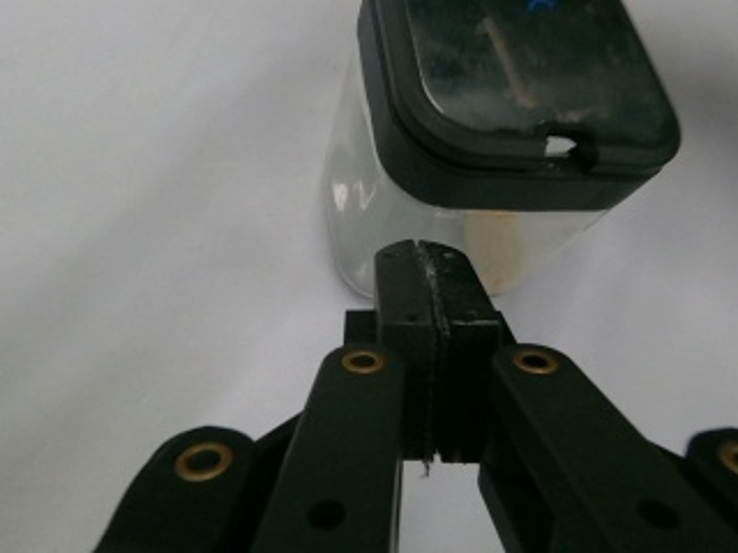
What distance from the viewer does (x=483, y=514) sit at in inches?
6.30

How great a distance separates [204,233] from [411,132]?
0.322 feet

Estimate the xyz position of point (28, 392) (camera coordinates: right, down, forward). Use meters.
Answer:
(-0.099, 0.034, 0.144)

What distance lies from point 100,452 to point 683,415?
206 millimetres

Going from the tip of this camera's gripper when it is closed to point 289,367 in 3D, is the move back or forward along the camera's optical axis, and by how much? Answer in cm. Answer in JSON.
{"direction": "forward", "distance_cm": 5.3}

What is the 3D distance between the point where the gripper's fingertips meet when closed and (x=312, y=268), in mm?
76

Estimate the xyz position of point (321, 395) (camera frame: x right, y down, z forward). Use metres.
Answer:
(-0.006, 0.016, 0.068)

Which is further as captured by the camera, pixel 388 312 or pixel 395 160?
pixel 395 160

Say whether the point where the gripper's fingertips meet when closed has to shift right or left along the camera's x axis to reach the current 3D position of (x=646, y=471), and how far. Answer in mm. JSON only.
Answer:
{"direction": "right", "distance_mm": 21}

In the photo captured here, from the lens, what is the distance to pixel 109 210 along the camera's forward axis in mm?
172

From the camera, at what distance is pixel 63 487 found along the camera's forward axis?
0.449 ft

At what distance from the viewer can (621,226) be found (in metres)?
0.22

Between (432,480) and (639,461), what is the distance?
115 mm

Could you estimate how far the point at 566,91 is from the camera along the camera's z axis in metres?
0.12

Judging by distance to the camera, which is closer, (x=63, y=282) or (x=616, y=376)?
(x=63, y=282)

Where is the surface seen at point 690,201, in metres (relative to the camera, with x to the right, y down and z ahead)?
(0.155, -0.036, 0.241)

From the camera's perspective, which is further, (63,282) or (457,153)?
(63,282)

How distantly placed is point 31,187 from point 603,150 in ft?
0.58

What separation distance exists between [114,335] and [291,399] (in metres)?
0.06

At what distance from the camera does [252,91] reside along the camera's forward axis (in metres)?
0.21

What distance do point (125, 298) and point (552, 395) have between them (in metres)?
0.14

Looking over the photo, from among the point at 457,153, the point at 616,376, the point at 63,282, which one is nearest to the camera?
the point at 457,153

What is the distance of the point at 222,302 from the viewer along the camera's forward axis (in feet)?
0.55

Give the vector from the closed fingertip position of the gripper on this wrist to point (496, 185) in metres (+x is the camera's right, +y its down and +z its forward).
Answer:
(0.019, -0.022, 0.000)

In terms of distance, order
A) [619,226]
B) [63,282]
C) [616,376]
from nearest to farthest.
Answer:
[63,282]
[616,376]
[619,226]

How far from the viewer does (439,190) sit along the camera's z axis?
0.376 ft

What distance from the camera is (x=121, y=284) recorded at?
0.16 metres
